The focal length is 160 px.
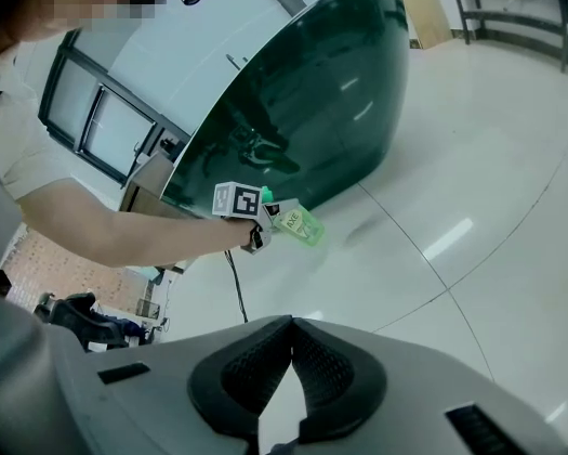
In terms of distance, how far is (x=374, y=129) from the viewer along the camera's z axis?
0.425 metres

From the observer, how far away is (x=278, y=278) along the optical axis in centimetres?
66.1

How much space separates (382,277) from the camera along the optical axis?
407mm

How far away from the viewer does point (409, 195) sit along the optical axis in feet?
1.503

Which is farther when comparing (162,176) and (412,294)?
(162,176)

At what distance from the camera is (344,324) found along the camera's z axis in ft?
1.347

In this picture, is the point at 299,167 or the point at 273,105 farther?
the point at 299,167

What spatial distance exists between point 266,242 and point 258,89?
0.351m

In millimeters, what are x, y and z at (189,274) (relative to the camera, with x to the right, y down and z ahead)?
(-847, 410, 1331)

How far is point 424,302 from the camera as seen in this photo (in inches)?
11.94

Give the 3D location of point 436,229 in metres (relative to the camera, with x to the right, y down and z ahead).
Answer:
(0.437, -0.002, 0.359)

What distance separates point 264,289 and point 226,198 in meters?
0.493

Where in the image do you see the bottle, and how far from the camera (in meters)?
(302, 225), 0.459 meters

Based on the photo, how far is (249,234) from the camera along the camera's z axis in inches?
15.05

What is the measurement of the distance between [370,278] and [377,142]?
1.475ft

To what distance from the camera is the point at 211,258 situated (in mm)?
1176

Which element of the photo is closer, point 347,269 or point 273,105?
point 273,105

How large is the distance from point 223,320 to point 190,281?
2.238ft
